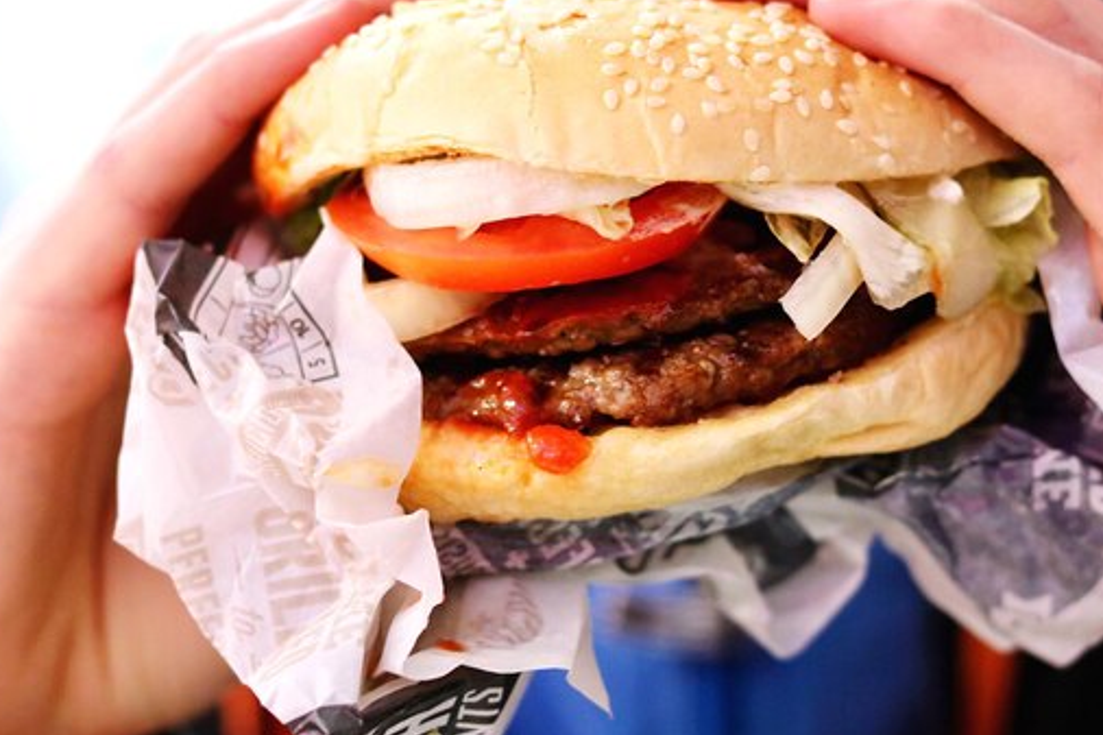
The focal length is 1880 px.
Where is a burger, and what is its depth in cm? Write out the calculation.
Position in the image: (659, 241)
Endpoints: (260, 169), (1038, 299)
Apparent span = sqrt((1038 - 260)^2 + (299 - 169)^2) = 789 px
True span: about 12.1 cm
Distance from the camera = focal length * true span / apparent span = 1880 * 12.1 / 789 = 28.8 cm
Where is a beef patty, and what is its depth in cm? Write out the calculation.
Position in the image: (646, 343)
Endpoints: (423, 378), (920, 308)
Apparent span = sqrt((920 - 423)^2 + (378 - 308)^2) = 502 px
True span: about 7.9 cm
Distance from the camera = focal length * true span / apparent span = 1880 * 7.9 / 502 = 29.6 cm
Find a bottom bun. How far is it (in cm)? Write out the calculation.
Position in the image: (729, 437)
Endpoints: (410, 507), (1016, 363)
Apparent span = sqrt((1016 - 410)^2 + (507 - 363)^2) = 623 px
True span: about 9.6 cm
Distance from the camera = focal length * true span / apparent span = 1880 * 9.6 / 623 = 29.0 cm
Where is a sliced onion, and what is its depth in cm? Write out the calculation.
Position in the image: (485, 193)
Endpoints: (369, 193), (652, 186)
Apparent span = sqrt((652 - 369)^2 + (193 - 186)^2) = 283 px
True span: about 4.2 cm
Distance from the camera = focal length * true span / apparent span = 1880 * 4.2 / 283 = 27.9 cm
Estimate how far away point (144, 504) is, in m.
0.294
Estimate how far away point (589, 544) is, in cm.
30.7
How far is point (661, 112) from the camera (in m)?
0.272
